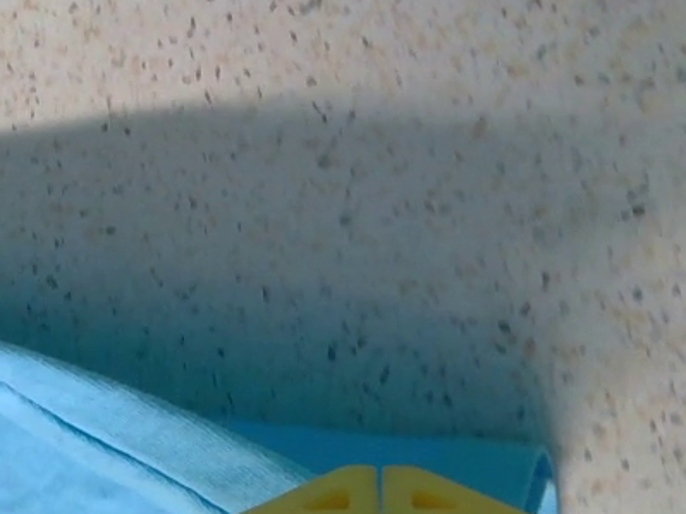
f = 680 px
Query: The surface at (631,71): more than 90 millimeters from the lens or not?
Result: yes
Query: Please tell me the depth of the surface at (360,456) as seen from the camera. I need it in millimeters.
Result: The distance between the lens and the surface at (360,456) is 176 millimeters.
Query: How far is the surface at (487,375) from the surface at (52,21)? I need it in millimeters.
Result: The segment joining the surface at (487,375) and the surface at (52,21) has a length of 174 millimeters.
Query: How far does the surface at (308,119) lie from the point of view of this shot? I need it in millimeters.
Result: The surface at (308,119) is at a depth of 188 millimeters.
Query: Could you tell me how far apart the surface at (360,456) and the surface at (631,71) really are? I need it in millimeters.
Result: Going straight from the surface at (360,456) to the surface at (631,71) covers 118 millimeters.
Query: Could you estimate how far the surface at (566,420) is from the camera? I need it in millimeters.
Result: The camera sees the surface at (566,420) at a depth of 165 millimeters.
